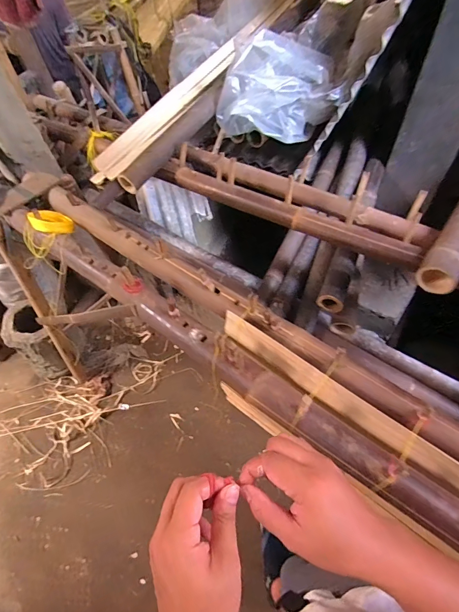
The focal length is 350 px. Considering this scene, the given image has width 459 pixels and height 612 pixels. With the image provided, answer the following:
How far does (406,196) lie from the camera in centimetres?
131.5

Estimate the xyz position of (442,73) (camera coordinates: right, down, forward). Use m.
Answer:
(0.606, -0.661, 1.006)

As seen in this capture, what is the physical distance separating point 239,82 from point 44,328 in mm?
1095

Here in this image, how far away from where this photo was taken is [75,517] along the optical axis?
137.2 centimetres

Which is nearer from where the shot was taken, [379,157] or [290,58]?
[290,58]

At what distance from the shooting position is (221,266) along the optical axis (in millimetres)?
1522

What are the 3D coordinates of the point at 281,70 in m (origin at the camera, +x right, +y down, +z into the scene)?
(0.163, -0.735, 1.104)

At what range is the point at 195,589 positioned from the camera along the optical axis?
273mm

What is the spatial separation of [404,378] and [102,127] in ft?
4.508

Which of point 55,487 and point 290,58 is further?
point 55,487

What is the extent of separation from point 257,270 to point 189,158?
144.8cm

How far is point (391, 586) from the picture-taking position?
29.4cm

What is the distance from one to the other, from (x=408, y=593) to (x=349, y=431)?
0.317 meters

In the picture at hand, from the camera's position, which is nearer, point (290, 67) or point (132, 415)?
point (290, 67)

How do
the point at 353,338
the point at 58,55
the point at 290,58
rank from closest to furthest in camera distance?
the point at 290,58 < the point at 353,338 < the point at 58,55

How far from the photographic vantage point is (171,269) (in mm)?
850

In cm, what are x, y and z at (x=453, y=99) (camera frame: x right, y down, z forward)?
(65.0, -60.0, 103.0)

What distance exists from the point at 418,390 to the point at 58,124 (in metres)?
1.567

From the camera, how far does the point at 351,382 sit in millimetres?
648

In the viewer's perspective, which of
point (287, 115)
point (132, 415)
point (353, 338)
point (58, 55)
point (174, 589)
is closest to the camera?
point (174, 589)

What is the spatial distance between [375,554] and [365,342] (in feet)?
3.533

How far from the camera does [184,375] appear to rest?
1642mm

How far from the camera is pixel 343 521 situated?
30.0 centimetres
